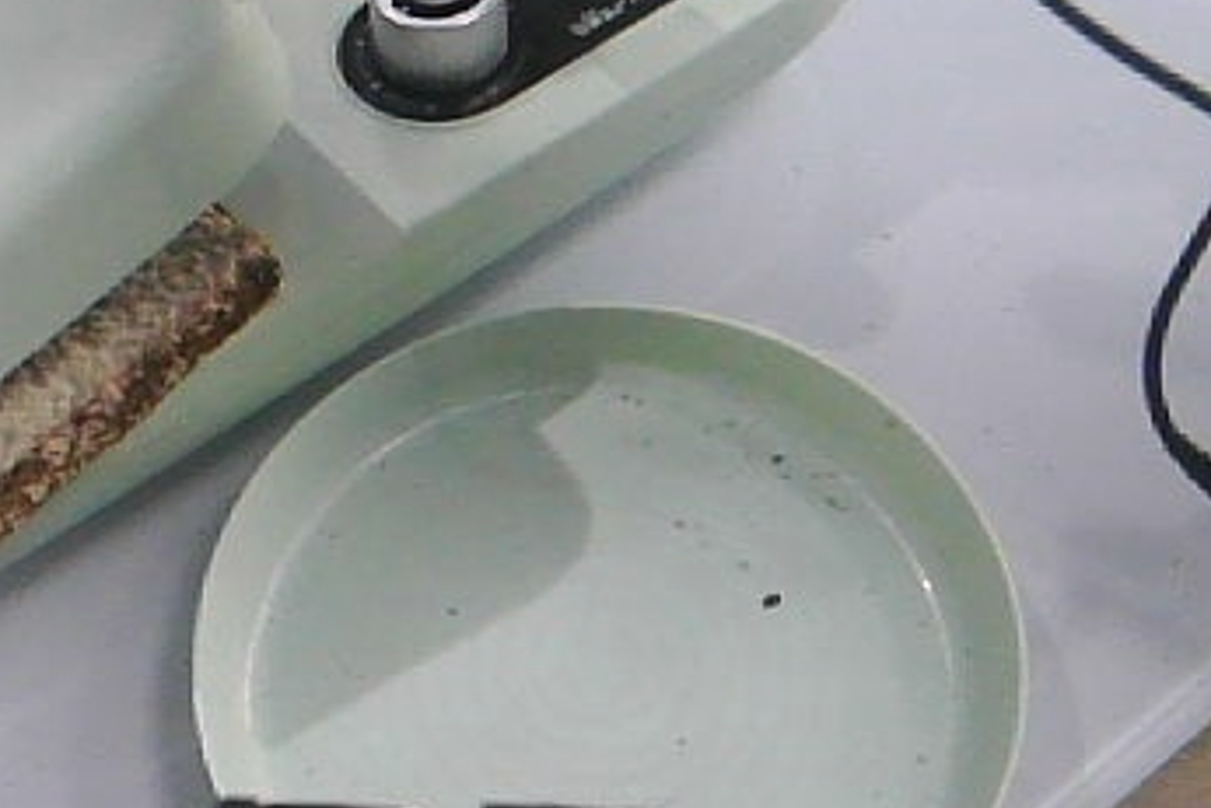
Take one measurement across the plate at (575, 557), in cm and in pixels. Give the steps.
Physical size ≈ 18.2 cm
Edge pixels: (248, 488), (1010, 760)
Apparent size = √((1010 − 248)² + (760 − 488)²) = 809 px
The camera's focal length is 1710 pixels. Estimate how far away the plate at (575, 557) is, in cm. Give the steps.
Depth = focal length × physical size ÷ apparent size = 1710 × 18.2 ÷ 809 = 38.5 cm
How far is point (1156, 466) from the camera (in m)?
0.420
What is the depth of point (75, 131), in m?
0.331
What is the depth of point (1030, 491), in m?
0.419
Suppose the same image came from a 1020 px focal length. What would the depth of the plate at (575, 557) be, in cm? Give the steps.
Depth = focal length × physical size ÷ apparent size = 1020 × 18.2 ÷ 809 = 22.9 cm
